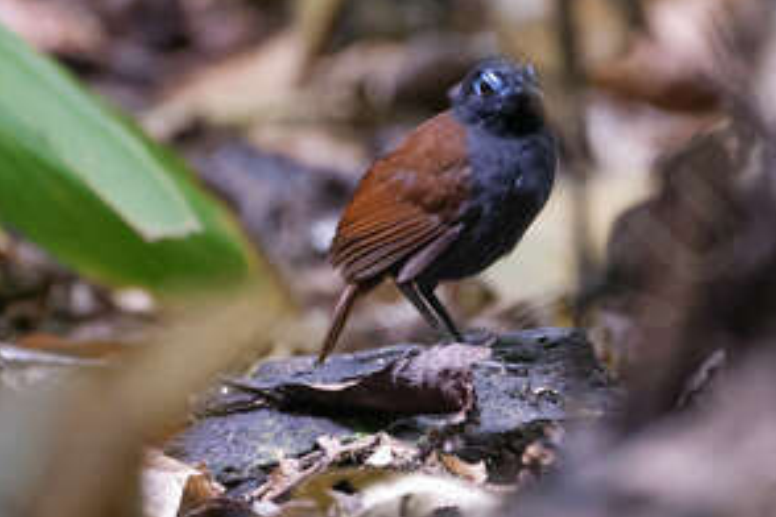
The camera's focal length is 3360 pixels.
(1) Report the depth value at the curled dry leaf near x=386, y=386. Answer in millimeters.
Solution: ~1152 millimeters
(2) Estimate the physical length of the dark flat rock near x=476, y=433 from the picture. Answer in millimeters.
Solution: ~151 millimeters
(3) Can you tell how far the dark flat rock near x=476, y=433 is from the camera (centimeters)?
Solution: ~111.2 centimeters
